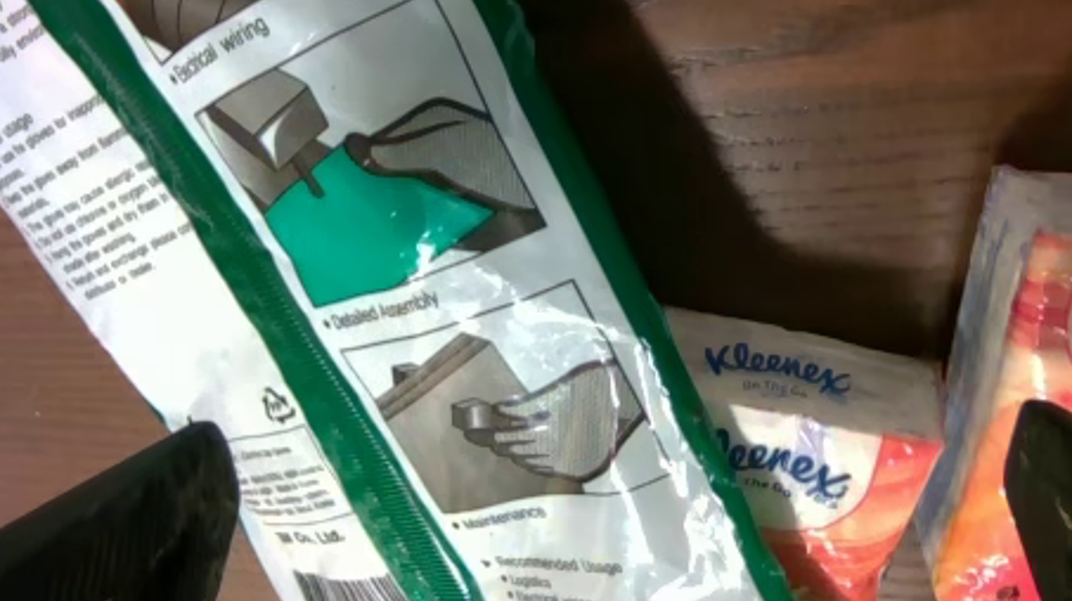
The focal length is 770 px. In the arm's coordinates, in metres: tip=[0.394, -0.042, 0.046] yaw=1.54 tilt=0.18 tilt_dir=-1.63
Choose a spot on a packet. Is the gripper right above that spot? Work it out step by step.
Packet: pixel (240, 107)
Where the gripper would land: (635, 350)
Offset right in the image ≈ -0.064 m
Offset up in the image ≈ 0.035 m
Image right, in the arm's axes = (cos(yaw), sin(yaw)) = (cos(1.54), sin(1.54)) = (0.031, 1.000)
Image up, in the arm's axes = (-sin(yaw), cos(yaw)) = (-1.000, 0.031)
Move = offset right × image right + offset up × image up = -0.064 × (0.031, 1.000) + 0.035 × (-1.000, 0.031) = (-0.037, -0.063) m
New position = tip + move = (0.394, -0.042) + (-0.037, -0.063) = (0.357, -0.105) m
Distance to move = √((-0.037)² + (-0.063)²) = 0.073 m
Lined up (within 0.02 m)? 0.073 ≥ 0.02, so no
